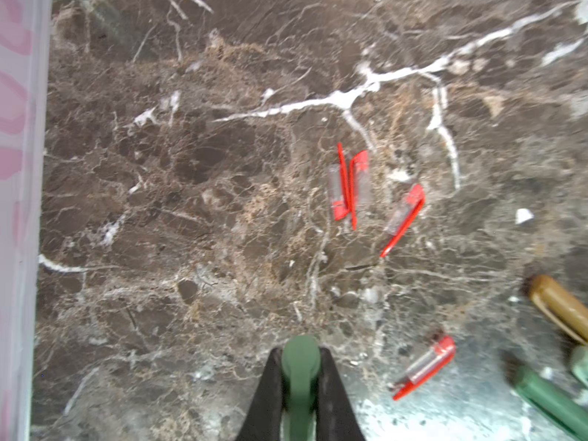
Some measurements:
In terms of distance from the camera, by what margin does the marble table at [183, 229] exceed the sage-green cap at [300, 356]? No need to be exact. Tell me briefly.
Around 12cm deeper.
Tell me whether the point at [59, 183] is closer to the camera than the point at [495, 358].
No
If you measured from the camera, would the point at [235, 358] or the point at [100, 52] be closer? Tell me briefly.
Going with the point at [235, 358].
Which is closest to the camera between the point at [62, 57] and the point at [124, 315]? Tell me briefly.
The nearer one is the point at [124, 315].
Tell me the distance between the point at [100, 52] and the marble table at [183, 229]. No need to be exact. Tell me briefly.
roughly 17cm
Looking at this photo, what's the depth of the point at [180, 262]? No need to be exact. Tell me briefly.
I'd say 19cm.
